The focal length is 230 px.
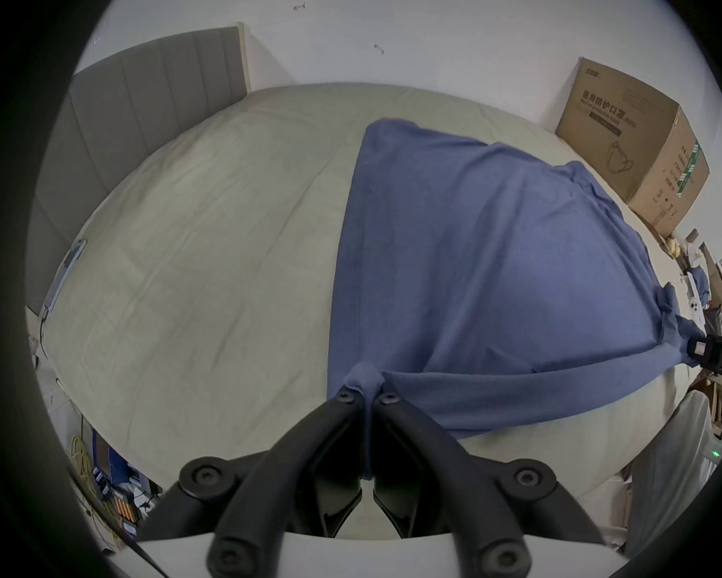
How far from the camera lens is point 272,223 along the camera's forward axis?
205 mm

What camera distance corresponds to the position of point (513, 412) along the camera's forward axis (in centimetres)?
12.3

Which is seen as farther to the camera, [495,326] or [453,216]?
[453,216]

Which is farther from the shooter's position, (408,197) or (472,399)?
(408,197)

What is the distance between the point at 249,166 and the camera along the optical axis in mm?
269

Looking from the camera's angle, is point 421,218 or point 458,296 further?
point 421,218

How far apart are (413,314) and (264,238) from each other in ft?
0.48

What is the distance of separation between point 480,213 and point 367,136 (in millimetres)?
226

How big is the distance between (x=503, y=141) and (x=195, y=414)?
0.67m

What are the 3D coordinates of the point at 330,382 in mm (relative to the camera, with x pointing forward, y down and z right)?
(133, 57, -19)

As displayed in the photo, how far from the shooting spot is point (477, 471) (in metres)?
0.04

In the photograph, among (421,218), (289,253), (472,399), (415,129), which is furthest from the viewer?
(415,129)

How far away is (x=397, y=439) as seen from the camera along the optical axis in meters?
0.07

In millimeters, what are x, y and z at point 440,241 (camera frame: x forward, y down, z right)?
(200, -43, 73)

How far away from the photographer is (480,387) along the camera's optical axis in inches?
5.02

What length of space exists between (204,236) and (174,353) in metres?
0.12

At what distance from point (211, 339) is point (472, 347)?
189 mm

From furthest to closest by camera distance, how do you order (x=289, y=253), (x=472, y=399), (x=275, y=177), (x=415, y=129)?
(x=415, y=129) → (x=275, y=177) → (x=289, y=253) → (x=472, y=399)

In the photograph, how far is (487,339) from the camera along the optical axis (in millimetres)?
150

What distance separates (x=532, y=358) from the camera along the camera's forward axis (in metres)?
0.14

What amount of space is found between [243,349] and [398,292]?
0.12 meters

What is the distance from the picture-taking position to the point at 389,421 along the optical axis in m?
0.07

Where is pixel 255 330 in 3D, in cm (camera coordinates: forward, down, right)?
(14.8, 2.9, -7.4)
